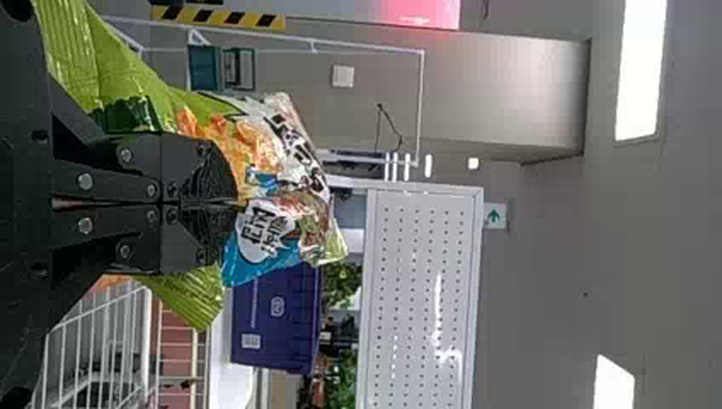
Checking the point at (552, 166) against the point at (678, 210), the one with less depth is the point at (678, 210).
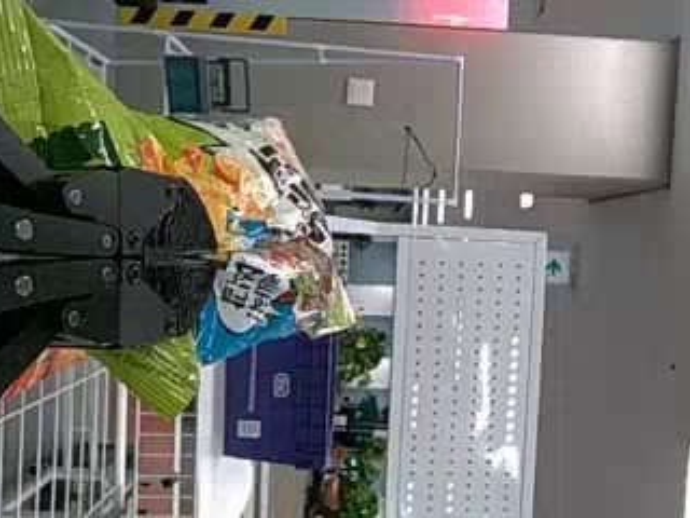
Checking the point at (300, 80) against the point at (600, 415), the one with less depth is the point at (300, 80).
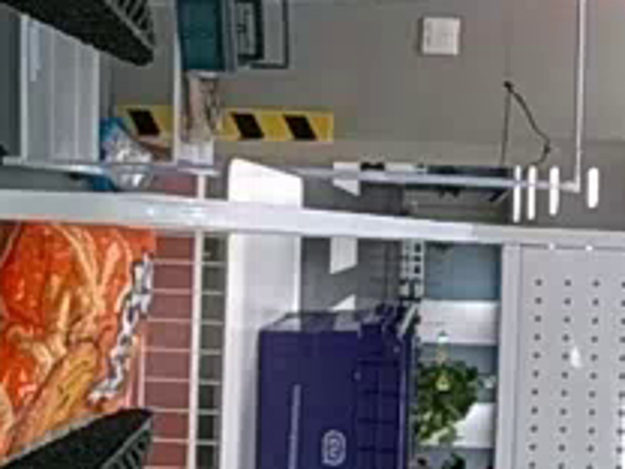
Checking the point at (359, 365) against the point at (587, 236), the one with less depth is the point at (587, 236).
